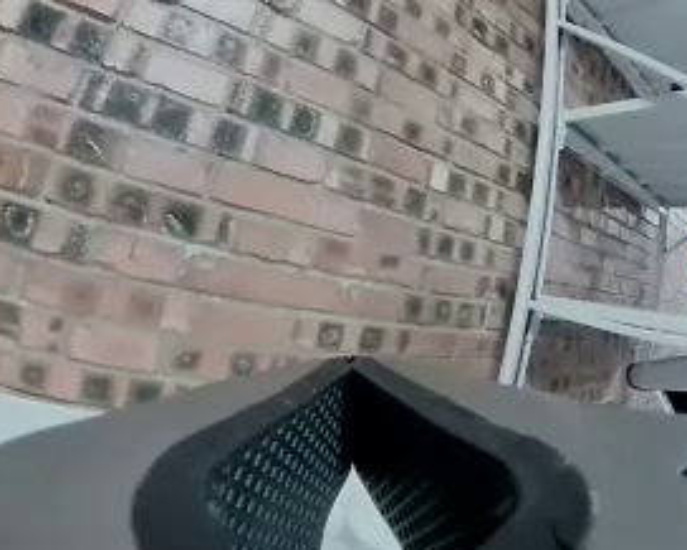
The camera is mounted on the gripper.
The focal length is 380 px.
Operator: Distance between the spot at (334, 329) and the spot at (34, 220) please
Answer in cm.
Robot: 44.5 cm.
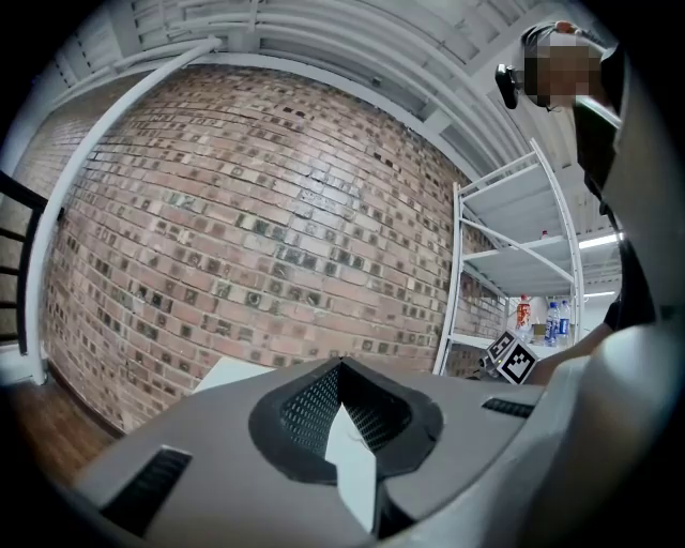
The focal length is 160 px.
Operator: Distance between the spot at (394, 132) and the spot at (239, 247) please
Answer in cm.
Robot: 114.7 cm.
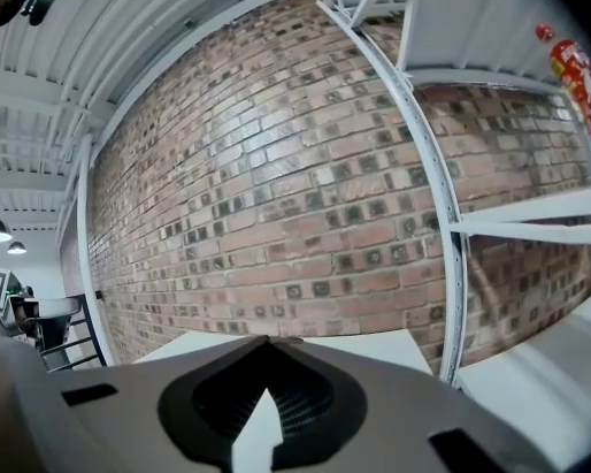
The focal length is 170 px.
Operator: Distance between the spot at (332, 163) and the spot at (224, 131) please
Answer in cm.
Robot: 42.0 cm.
